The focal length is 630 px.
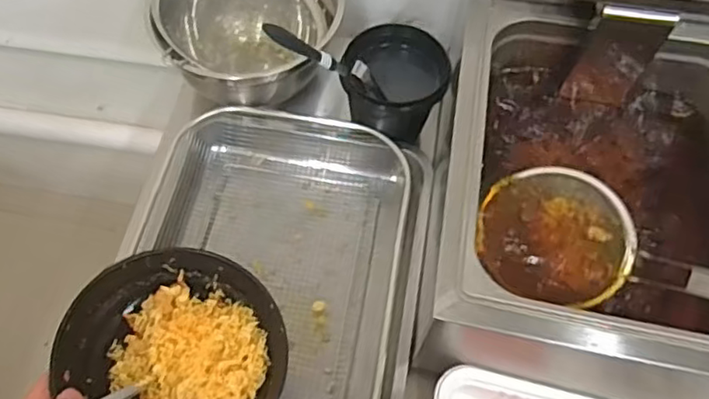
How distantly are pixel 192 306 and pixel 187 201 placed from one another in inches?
8.57

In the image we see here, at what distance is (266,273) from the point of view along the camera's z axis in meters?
0.695

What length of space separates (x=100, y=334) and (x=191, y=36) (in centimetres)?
39.7

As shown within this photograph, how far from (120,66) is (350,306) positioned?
71.4 cm

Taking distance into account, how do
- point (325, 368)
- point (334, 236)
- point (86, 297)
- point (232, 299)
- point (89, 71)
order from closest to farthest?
1. point (86, 297)
2. point (232, 299)
3. point (325, 368)
4. point (334, 236)
5. point (89, 71)

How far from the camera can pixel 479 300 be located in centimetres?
51.5

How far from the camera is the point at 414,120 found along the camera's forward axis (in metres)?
0.749

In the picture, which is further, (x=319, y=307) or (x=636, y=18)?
(x=319, y=307)

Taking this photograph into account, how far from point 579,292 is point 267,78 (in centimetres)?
40.7

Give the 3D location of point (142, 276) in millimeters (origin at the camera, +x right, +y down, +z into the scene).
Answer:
(-187, 68, 539)

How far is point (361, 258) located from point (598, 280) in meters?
0.238

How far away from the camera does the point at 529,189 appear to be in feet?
2.092

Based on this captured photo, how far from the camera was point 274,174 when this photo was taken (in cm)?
75.4

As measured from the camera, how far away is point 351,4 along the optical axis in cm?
86.1

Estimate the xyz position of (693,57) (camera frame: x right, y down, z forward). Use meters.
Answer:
(0.329, -0.141, 0.652)

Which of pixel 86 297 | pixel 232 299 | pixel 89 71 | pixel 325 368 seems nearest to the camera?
pixel 86 297

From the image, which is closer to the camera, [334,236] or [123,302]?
[123,302]

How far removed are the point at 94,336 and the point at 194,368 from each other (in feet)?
0.302

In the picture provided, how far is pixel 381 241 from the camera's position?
2.352 feet

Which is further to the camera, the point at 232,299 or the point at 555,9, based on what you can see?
the point at 555,9

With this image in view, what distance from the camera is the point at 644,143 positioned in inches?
27.20

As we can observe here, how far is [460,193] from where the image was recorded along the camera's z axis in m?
0.551

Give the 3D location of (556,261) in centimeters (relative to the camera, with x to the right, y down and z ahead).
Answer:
(18.1, 5.5, 60.2)
